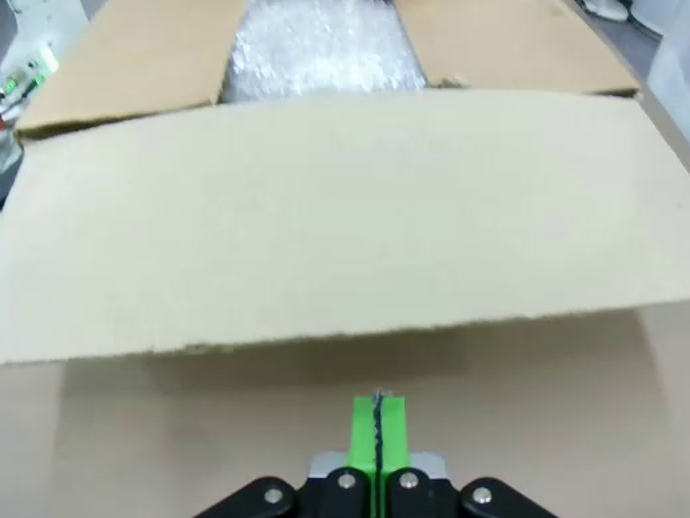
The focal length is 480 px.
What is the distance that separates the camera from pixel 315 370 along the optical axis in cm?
24.9

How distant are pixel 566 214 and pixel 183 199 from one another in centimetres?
15.5

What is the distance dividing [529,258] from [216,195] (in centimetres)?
12.3

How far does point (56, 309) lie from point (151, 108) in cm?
11.4

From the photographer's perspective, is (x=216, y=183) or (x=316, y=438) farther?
(x=316, y=438)

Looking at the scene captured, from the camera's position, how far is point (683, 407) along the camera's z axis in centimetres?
22.4

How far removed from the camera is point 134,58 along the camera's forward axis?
0.253 metres

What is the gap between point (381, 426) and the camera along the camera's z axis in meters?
0.124

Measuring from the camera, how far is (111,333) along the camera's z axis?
0.500 ft

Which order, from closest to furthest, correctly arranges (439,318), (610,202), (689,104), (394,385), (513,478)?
(439,318), (610,202), (513,478), (394,385), (689,104)

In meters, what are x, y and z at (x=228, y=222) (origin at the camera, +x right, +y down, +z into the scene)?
(-0.044, -0.014, 0.179)

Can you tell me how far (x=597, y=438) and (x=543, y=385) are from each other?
0.142ft

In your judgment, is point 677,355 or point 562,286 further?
point 677,355

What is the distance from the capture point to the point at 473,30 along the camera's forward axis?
0.275 metres

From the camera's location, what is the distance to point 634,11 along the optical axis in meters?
2.325

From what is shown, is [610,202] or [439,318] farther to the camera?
[610,202]

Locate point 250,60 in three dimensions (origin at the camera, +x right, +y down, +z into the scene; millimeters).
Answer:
(-62, -131, 292)

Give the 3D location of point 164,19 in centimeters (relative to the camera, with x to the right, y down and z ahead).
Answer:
(-12.3, -16.6, 28.4)

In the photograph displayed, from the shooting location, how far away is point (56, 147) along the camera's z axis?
8.39 inches

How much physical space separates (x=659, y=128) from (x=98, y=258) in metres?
0.461

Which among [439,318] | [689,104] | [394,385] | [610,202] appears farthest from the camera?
[689,104]

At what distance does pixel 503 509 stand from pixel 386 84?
9.86 inches

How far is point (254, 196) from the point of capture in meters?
0.185
